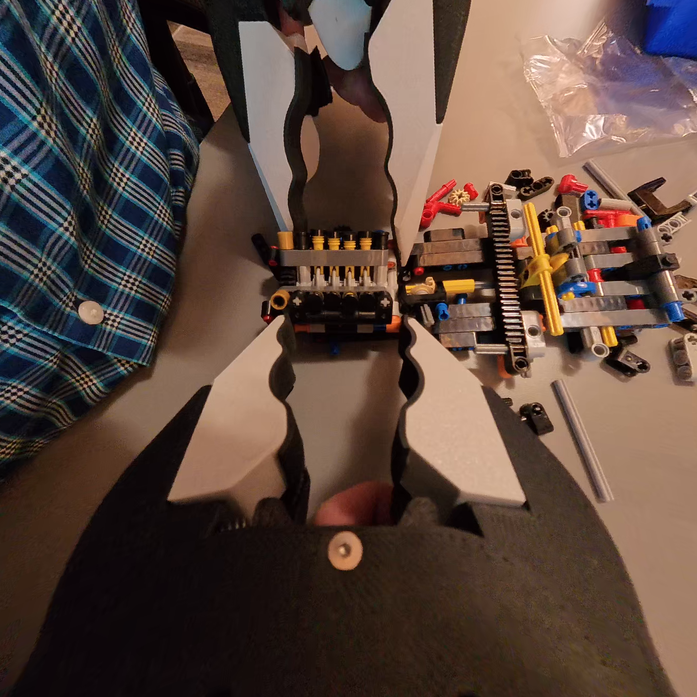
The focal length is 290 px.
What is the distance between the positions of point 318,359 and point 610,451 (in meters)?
0.149

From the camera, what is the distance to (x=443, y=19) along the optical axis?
0.105 metres

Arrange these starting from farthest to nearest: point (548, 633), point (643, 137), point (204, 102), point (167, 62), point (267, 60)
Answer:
point (204, 102) > point (167, 62) > point (643, 137) > point (267, 60) > point (548, 633)

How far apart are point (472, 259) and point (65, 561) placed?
25.3 cm

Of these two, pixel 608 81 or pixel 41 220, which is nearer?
pixel 41 220

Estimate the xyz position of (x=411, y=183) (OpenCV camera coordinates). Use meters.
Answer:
(0.029, -0.076, 0.135)

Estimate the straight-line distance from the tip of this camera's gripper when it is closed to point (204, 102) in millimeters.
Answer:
621

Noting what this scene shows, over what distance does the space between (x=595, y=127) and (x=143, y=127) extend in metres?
0.269

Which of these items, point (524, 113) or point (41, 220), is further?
point (524, 113)

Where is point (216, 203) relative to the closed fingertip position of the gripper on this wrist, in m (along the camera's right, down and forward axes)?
(-0.092, -0.086, 0.051)

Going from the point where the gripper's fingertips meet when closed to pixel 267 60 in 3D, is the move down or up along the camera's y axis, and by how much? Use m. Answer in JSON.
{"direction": "up", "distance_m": 0.106}

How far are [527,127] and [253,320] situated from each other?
232 millimetres

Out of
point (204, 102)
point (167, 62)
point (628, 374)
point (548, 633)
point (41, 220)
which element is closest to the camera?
point (548, 633)

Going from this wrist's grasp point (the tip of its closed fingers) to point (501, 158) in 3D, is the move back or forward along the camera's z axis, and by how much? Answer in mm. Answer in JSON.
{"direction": "forward", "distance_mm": 47}

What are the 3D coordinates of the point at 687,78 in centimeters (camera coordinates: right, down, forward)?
(22.8, -18.1, 19.6)

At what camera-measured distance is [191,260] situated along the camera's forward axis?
0.623 feet

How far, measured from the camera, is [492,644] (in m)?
0.040

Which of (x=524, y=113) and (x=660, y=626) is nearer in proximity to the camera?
(x=660, y=626)

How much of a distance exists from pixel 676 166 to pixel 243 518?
305 millimetres

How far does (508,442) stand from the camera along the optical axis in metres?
0.073

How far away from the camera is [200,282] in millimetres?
184

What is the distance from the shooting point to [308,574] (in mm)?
47

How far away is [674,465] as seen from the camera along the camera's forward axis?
135 mm

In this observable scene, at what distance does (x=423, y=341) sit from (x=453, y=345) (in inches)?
1.63

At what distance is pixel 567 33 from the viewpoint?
23.3 centimetres

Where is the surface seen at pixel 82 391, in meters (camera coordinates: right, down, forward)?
(-0.134, 0.022, 0.147)

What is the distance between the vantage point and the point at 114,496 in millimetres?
61
